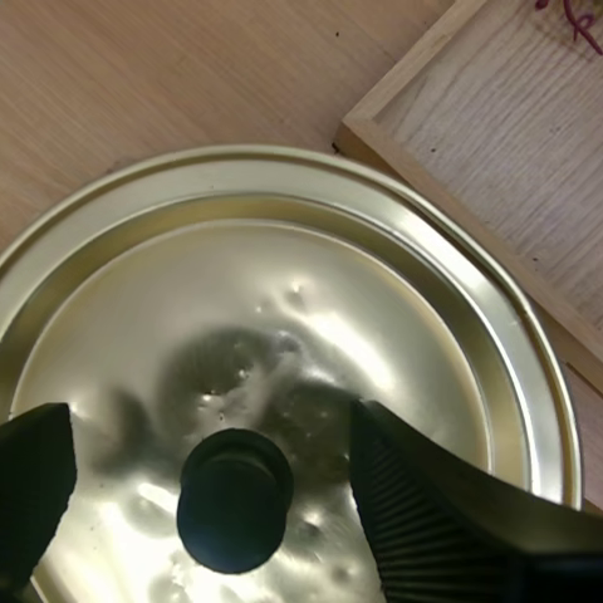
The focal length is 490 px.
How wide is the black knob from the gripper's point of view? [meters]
0.022 m
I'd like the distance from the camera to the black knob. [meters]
0.099 m
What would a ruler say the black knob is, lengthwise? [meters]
0.032 m
